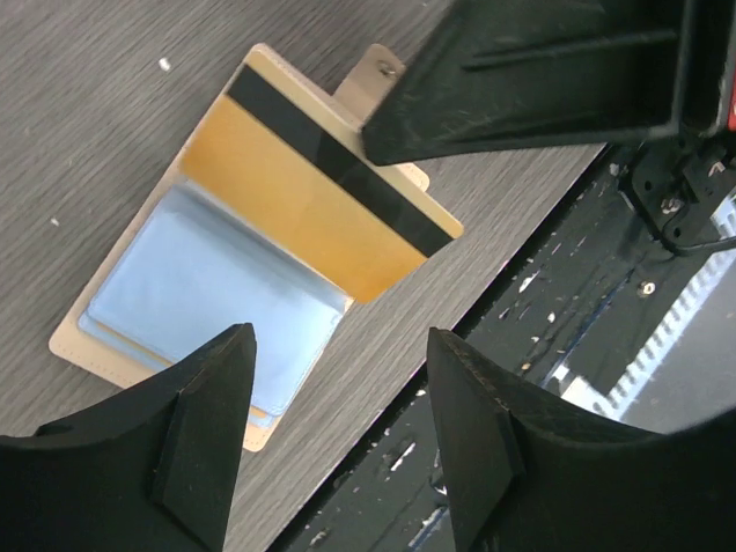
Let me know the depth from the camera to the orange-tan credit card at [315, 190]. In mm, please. 156 mm
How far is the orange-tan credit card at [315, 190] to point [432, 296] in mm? 130 mm
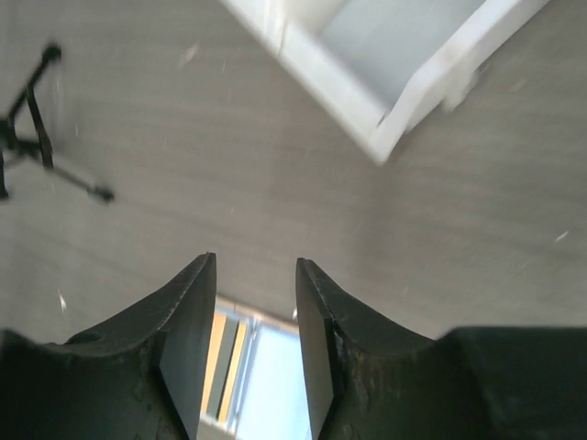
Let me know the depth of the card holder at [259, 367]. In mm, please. 304 mm
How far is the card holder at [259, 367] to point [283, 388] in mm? 24 mm
